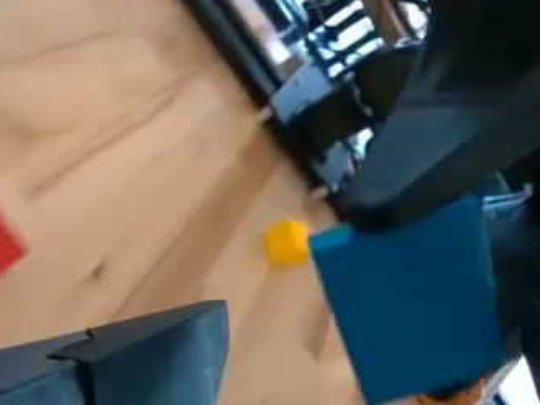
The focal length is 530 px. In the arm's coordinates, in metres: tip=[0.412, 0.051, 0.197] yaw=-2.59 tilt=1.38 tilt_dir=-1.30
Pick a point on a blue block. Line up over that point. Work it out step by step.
Blue block: at (412, 297)
Spot straight below the gripper: (376, 325)
Error right in the image ≈ -0.005 m (measured parallel to the ground, though from here the point appears right of the landing spot)
Error up in the image ≈ -0.002 m
Image right, in the arm's axes = (cos(yaw), sin(yaw)) = (cos(-2.59), sin(-2.59)) = (-0.852, -0.524)
Image up, in the arm's axes = (-sin(yaw), cos(yaw)) = (0.524, -0.852)
Move = error right × image right + error up × image up = -0.005 × (-0.852, -0.524) + (-0.002) × (0.524, -0.852) = (0.003, 0.004) m
New position = tip + move = (0.412, 0.051) + (0.003, 0.004) = (0.415, 0.055) m
Distance to move = √(0.003² + 0.004²) = 0.005 m
Lined up to begin with (within 0.02 m)? 0.005 < 0.02, so yes
